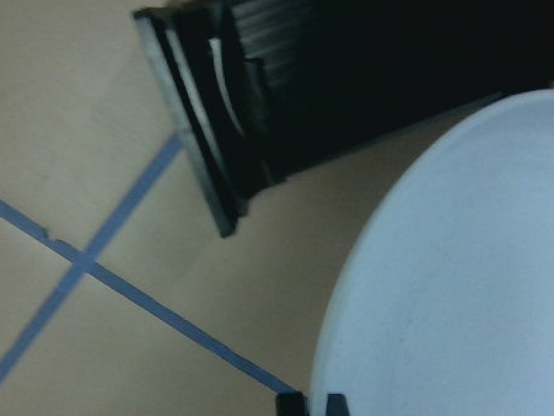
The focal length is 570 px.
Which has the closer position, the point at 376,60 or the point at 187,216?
the point at 376,60

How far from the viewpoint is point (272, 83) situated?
325mm

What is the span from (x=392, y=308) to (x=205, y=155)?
0.160 m

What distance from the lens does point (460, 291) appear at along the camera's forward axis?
0.213 meters

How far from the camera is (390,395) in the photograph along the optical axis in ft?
0.674

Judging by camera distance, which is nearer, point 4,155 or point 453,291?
point 453,291

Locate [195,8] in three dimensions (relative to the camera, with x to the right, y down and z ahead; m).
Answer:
(-0.043, -0.107, 0.305)

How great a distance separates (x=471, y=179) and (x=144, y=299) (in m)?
0.245

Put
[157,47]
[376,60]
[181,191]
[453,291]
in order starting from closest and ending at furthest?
[453,291] < [157,47] < [376,60] < [181,191]

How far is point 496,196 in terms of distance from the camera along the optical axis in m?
0.209

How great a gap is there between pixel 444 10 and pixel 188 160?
0.558 ft

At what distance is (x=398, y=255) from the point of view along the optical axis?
20.2 centimetres

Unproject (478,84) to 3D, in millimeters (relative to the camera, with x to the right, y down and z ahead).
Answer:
(117, -71, 333)

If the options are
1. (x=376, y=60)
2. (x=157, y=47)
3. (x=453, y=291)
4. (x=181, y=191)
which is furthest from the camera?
(x=181, y=191)

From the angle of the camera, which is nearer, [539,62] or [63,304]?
[539,62]

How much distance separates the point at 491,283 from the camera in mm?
215

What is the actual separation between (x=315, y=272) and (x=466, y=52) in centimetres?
16.3

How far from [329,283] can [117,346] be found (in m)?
0.151

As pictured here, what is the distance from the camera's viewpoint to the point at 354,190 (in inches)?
14.18

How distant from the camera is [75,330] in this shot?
0.380 meters

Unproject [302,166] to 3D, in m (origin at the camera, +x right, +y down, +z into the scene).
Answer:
(0.016, -0.025, 0.344)

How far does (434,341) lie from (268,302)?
0.182 metres

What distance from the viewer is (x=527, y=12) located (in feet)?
1.058
